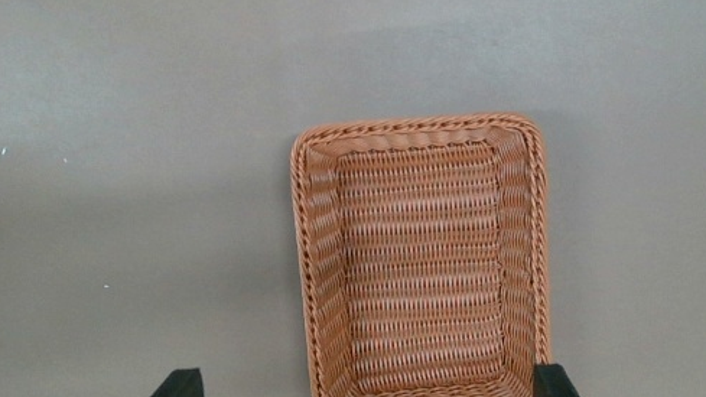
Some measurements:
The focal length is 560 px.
Only counting the approach direction, the basket @ (420, 212) is forward of the fingertip plane by 17.0 inches.
The basket @ (420, 212) lies to the gripper's right.
